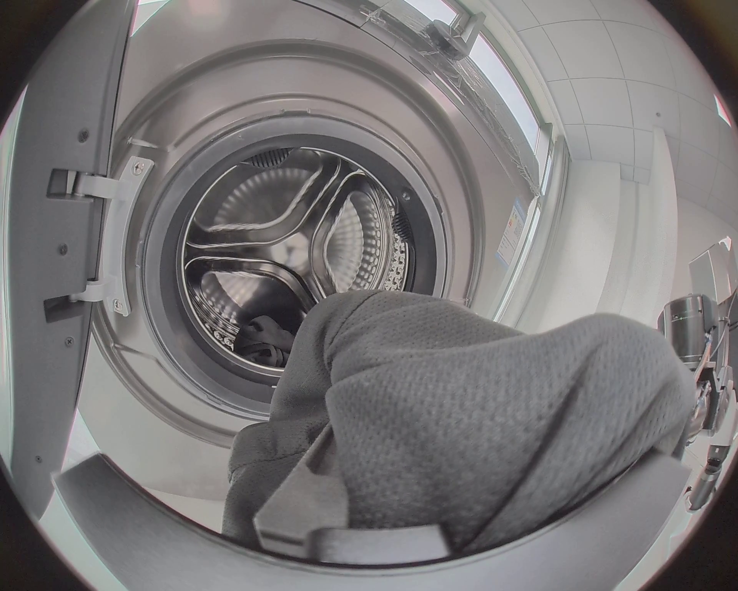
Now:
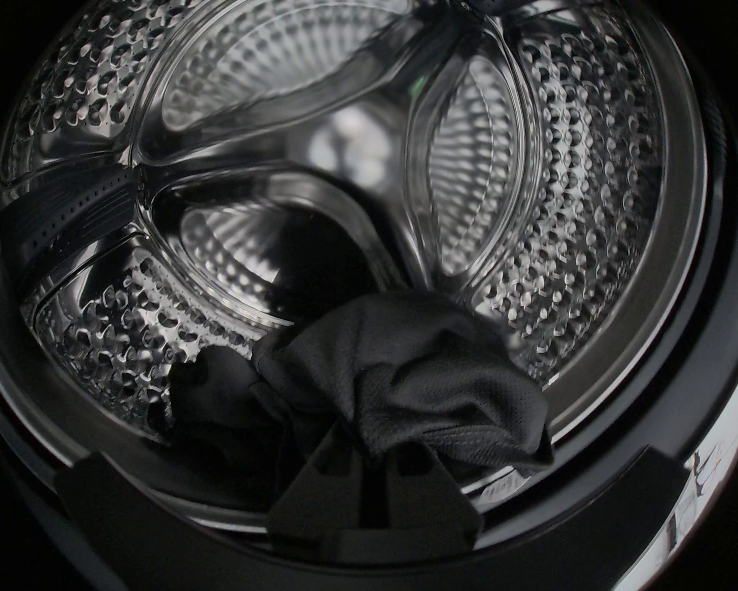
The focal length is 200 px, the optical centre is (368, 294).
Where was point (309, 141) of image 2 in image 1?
[272, 249]
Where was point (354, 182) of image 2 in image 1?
[292, 267]
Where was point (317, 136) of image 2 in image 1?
[276, 247]
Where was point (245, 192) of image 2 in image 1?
[239, 266]
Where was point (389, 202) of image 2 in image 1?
[308, 275]
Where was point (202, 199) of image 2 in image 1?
[215, 267]
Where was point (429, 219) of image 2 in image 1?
[326, 280]
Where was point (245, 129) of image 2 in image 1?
[244, 240]
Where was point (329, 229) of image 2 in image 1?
[280, 285]
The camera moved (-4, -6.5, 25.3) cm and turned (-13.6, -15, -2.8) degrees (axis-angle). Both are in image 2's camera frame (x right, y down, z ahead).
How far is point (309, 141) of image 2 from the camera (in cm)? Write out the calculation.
Same point in image 1: (272, 249)
Lens distortion: too large to triangulate
Depth ~ 14.3 cm
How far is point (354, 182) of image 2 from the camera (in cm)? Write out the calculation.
Same point in image 1: (292, 267)
Lens distortion: too large to triangulate
Depth ~ 17.0 cm
